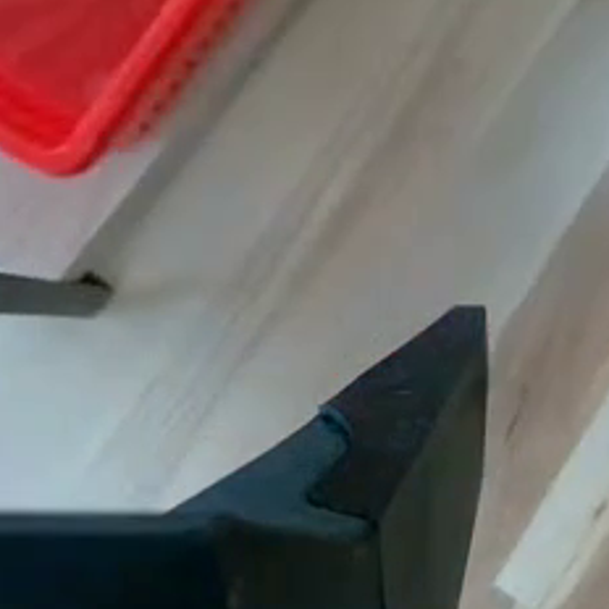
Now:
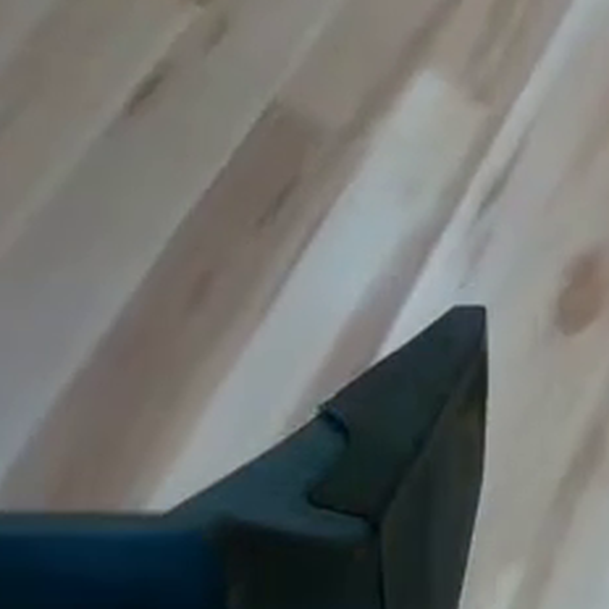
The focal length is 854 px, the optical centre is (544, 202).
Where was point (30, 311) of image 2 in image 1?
[506, 194]
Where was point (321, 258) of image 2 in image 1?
out of view
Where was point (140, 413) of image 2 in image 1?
[603, 301]
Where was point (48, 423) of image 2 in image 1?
[525, 303]
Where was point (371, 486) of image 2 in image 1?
on the gripper
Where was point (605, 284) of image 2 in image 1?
out of view
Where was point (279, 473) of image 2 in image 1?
on the gripper
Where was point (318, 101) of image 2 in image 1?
out of view
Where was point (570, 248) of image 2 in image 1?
out of view
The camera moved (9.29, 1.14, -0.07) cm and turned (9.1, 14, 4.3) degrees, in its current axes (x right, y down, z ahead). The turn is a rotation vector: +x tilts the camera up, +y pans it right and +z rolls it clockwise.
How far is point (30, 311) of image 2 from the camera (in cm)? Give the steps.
Match in image 1: (506, 194)
Lens distortion: too large to triangulate
Estimated depth ≈ 29.4 cm
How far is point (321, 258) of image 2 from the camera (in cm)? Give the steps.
Match in image 1: out of view, so can't triangulate
Estimated depth ≈ 33.6 cm
